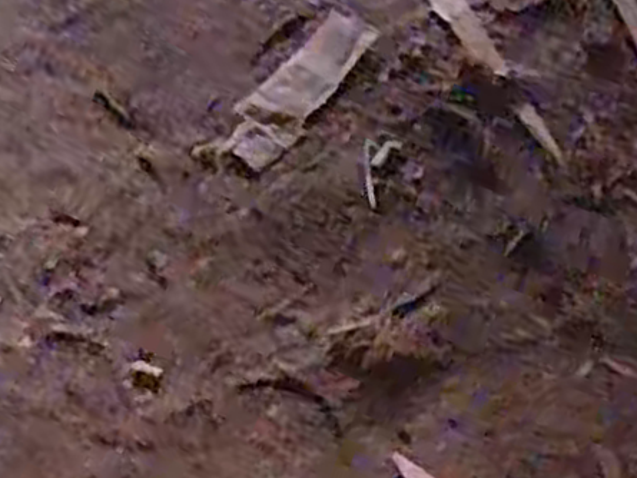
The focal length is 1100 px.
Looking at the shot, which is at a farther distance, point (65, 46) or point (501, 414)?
point (65, 46)

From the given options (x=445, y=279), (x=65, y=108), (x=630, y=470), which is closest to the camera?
(x=630, y=470)

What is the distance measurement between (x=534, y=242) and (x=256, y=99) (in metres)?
0.228

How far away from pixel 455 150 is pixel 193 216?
18.4cm

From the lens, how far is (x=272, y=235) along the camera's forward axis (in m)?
0.742

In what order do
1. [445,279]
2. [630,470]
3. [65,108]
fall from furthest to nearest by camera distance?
[65,108], [445,279], [630,470]

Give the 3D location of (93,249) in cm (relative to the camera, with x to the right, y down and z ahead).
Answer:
(-14.2, 0.7, 73.8)

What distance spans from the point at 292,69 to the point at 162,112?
0.324ft

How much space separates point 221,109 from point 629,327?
325 mm

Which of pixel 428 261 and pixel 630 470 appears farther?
pixel 428 261

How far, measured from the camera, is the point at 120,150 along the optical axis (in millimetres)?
776

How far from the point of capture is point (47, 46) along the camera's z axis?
0.822 meters

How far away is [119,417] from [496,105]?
1.075 feet

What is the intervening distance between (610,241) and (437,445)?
180mm

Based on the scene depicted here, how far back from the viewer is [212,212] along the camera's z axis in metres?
0.755

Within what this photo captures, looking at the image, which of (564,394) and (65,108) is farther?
(65,108)

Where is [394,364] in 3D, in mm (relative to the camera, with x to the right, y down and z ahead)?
(48, 79, 693)

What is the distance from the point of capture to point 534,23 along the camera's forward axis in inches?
31.68

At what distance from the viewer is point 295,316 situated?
0.713m

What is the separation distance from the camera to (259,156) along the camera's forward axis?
0.777 meters

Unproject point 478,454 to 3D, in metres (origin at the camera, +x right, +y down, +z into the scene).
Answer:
(0.097, 0.131, 0.658)

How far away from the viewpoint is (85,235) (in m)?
0.745

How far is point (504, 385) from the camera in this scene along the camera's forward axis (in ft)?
2.229
